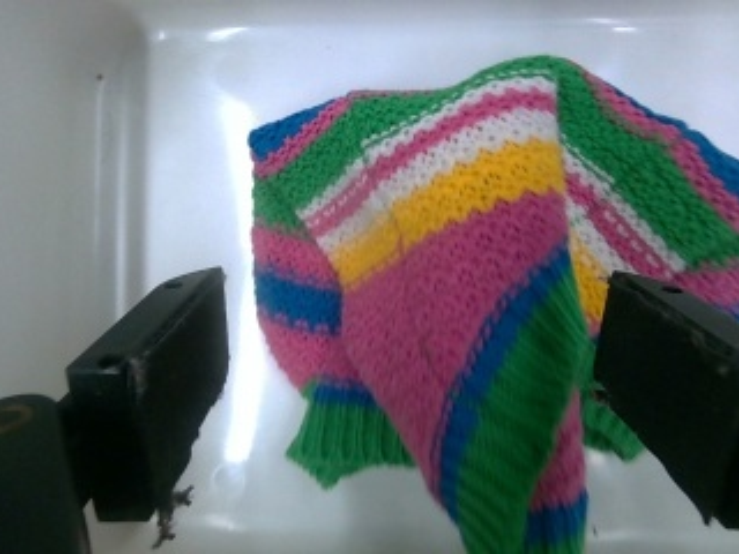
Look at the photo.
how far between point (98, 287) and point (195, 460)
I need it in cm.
Roughly 6.9 cm in a straight line.
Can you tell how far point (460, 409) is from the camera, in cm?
Close to 12.9 cm.
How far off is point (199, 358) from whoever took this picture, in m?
Depth: 0.084 m.
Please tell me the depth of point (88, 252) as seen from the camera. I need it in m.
Close to 0.170 m.
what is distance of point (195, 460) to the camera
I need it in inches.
The camera is 6.9 in from point (195, 460).
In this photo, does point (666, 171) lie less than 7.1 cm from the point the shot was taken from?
no
